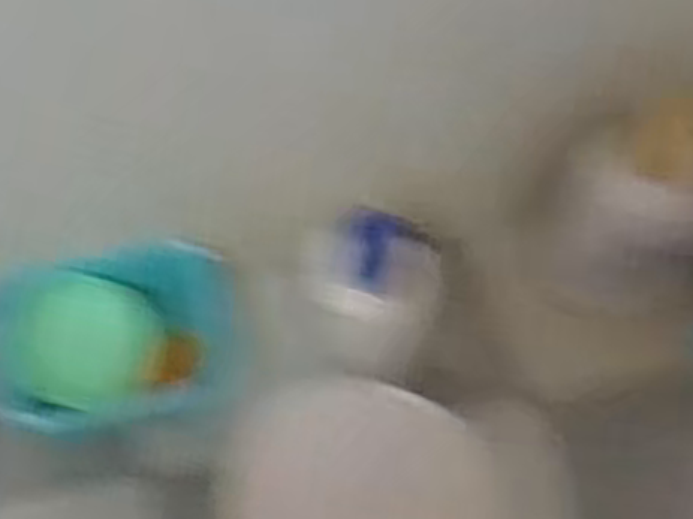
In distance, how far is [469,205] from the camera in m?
1.143

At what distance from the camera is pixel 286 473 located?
2.511 feet

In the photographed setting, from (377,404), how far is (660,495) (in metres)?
0.315

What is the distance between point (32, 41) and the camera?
983 mm

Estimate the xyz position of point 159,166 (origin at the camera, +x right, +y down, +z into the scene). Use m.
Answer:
(-0.171, -0.085, 1.082)

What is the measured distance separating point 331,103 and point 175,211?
0.180 meters

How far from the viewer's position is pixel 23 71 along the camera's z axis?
38.79 inches

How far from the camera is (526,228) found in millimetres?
1137

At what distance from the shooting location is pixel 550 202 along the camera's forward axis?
1.132 metres

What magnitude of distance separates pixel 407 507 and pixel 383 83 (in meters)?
0.479

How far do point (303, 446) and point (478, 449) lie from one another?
122 millimetres

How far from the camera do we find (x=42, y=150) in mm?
1015

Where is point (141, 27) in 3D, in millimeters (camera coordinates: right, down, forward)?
(-183, -208, 1052)

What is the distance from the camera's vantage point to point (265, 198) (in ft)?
3.704

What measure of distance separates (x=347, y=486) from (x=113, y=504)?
0.235 m

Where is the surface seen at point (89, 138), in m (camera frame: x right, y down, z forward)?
(-0.228, -0.108, 1.038)

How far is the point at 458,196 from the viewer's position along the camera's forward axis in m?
1.144
